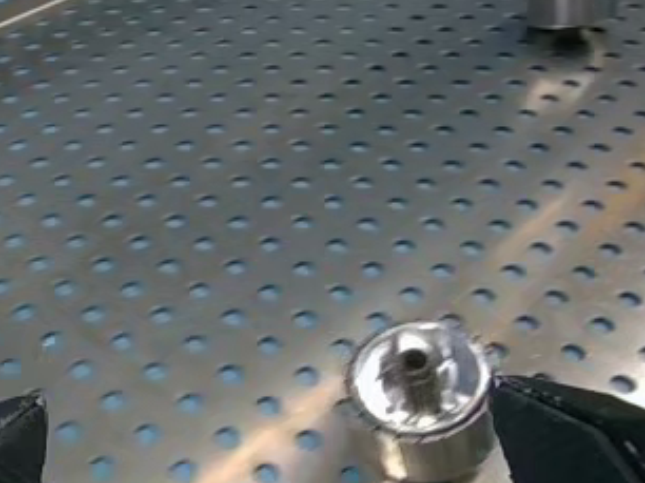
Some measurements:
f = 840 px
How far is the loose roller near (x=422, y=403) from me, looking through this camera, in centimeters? 20.8 centimeters
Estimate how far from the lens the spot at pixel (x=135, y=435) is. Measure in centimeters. 21.6 centimeters
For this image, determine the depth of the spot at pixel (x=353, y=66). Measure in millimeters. 360 millimeters
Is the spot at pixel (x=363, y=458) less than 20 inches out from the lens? Yes
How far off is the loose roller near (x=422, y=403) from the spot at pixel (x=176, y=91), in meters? 0.187 meters
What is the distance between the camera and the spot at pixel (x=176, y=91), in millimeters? 340 millimeters
